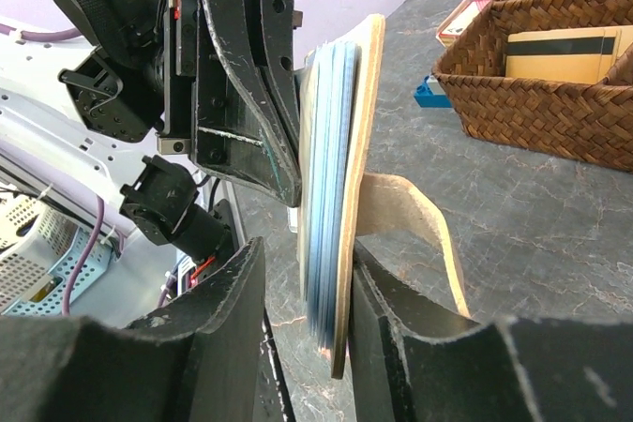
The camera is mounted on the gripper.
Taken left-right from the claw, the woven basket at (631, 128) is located 19 centimeters to the right.
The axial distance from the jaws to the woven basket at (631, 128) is 10 centimeters.
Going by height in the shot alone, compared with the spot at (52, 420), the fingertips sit higher.
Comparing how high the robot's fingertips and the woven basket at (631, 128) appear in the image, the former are lower.
